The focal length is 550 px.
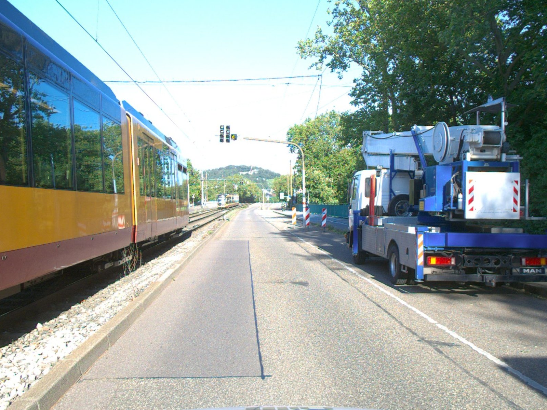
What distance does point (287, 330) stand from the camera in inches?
265

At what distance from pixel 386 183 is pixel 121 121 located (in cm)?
709

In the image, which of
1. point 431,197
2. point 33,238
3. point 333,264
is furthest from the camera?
point 333,264

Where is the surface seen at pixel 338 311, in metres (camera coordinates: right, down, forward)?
(0.95, 1.48, 8.10)

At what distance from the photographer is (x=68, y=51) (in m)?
8.48

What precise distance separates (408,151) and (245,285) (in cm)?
525

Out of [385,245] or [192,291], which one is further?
[385,245]

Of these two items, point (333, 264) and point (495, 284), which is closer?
point (495, 284)

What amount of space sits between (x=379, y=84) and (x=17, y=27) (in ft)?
80.8

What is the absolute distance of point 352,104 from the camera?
31.2m

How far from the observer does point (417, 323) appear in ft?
24.0

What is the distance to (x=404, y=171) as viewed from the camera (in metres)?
14.6

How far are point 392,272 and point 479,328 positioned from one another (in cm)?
408

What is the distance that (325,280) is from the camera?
11192mm

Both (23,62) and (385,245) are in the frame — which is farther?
(385,245)

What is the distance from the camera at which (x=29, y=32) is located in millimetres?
7070

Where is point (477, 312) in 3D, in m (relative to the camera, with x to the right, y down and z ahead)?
(2.98, 1.50, 8.18)

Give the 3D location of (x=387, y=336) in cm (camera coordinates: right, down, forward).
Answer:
(135, 149, 661)

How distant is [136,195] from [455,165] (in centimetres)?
679

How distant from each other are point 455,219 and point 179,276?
18.2 feet

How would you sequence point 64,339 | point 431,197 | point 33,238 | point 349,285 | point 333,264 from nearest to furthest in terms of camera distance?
point 64,339 → point 33,238 → point 431,197 → point 349,285 → point 333,264

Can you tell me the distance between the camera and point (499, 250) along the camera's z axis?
986cm

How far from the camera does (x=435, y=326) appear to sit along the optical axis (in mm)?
7143
